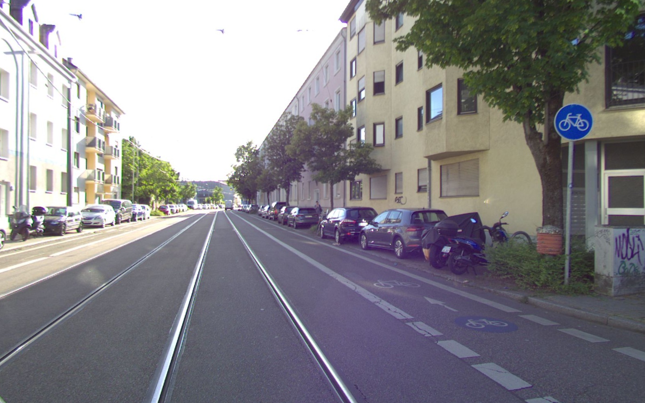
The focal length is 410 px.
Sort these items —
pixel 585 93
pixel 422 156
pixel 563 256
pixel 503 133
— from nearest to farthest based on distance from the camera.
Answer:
1. pixel 563 256
2. pixel 585 93
3. pixel 503 133
4. pixel 422 156

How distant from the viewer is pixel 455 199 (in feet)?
50.7

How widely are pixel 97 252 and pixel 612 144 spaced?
1599 cm

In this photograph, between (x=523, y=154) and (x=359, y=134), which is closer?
(x=523, y=154)

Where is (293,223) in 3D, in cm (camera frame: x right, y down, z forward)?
(-194, 146, 2744)

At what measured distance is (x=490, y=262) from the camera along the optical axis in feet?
27.3

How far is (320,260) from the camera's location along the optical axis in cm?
1152

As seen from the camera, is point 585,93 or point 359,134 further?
point 359,134

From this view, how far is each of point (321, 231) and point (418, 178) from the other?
5032mm

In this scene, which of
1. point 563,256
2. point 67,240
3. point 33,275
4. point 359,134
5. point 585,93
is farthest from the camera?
point 359,134

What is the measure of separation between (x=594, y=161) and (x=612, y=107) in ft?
4.12

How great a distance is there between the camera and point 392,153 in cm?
2092

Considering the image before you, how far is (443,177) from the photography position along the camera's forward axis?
1639 cm

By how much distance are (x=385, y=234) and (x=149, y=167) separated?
55.7m

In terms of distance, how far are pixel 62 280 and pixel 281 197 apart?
165 ft

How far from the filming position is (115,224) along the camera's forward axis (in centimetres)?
3055

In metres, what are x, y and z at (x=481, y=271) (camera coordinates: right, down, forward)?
(3.69, 1.58, 9.55)

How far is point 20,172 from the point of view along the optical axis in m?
22.7

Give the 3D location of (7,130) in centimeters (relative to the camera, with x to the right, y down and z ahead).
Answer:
(-1694, -373, 2136)

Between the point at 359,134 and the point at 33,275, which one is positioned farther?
the point at 359,134

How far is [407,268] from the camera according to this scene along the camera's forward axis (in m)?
10.5

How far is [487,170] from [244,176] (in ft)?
196

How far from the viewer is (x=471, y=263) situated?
8.78 metres
